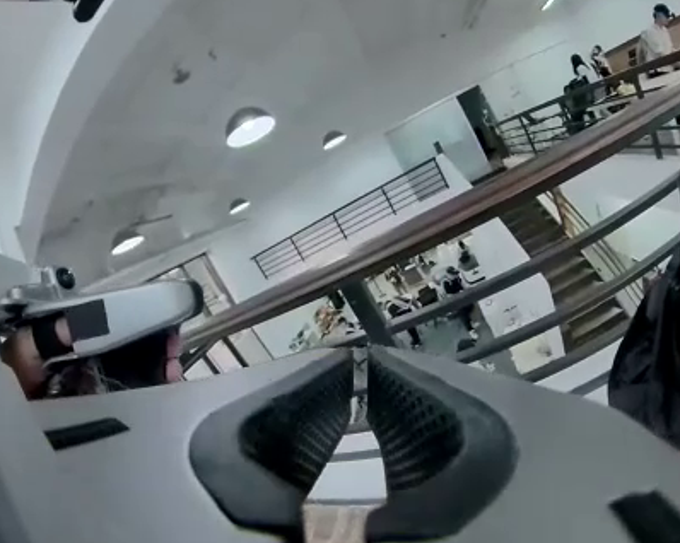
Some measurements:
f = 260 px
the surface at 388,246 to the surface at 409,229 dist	71 millimetres.
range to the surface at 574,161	436 millimetres.
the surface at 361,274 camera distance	696 millimetres.
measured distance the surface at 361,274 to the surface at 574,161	622 millimetres.
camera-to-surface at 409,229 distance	654 millimetres.
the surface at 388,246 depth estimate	663 millimetres.
